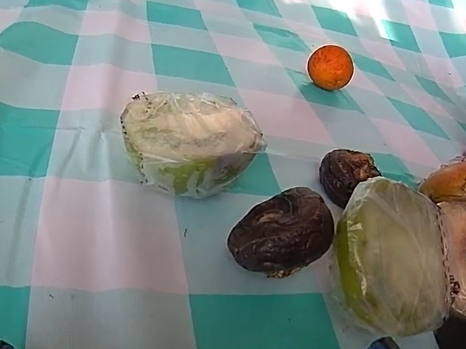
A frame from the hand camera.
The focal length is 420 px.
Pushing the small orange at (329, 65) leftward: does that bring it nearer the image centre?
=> yes
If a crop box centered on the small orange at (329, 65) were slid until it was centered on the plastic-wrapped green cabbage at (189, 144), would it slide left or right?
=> left
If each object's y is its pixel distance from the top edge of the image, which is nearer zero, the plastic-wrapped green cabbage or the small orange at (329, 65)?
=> the small orange
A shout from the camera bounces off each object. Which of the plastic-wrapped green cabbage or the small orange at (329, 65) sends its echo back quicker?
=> the plastic-wrapped green cabbage
